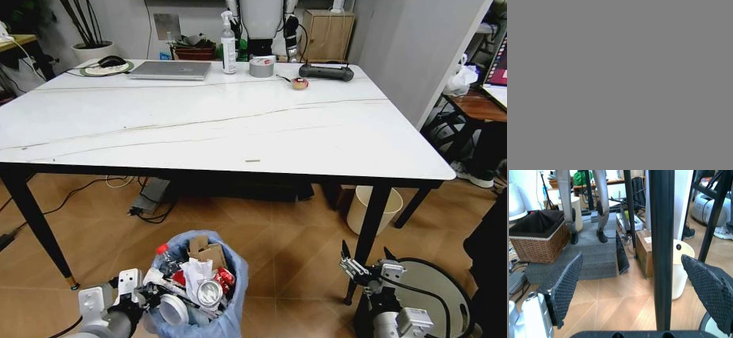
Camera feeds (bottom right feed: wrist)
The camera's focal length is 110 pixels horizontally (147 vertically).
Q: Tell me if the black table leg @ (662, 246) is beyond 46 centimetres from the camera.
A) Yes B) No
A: B
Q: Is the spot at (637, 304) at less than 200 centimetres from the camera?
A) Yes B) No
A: A
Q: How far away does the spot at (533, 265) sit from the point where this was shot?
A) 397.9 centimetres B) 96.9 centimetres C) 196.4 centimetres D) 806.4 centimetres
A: B
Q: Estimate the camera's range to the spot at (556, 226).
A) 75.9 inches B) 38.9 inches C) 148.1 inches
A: B
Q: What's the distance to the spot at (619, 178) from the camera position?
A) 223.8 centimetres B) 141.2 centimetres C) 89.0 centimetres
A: A
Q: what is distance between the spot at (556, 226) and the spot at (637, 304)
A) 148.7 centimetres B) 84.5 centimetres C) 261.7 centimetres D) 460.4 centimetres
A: B
